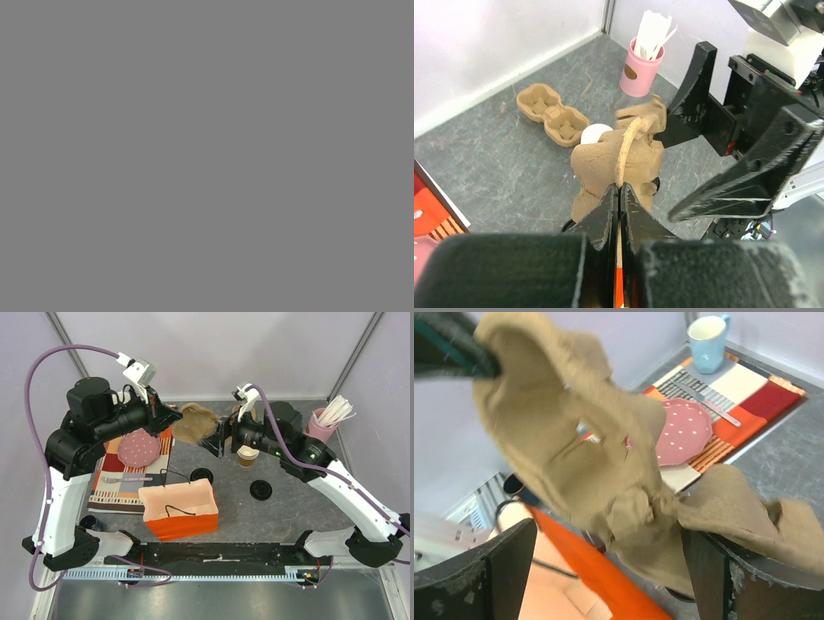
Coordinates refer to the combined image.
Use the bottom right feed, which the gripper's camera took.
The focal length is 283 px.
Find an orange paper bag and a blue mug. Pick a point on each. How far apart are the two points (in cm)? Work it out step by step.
Orange paper bag: at (599, 600), depth ≈ 27.4 cm
Blue mug: at (707, 341), depth ≈ 63.2 cm
Gap in the image plane ≈ 49.4 cm
Depth gap = 63.2 − 27.4 = 35.8 cm
Straight-line distance = √(gap in the image plane² + depth gap²) = √(49.4² + 35.8²) = 61.0 cm
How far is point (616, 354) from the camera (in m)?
0.779
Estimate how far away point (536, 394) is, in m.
0.152
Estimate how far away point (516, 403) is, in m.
0.153
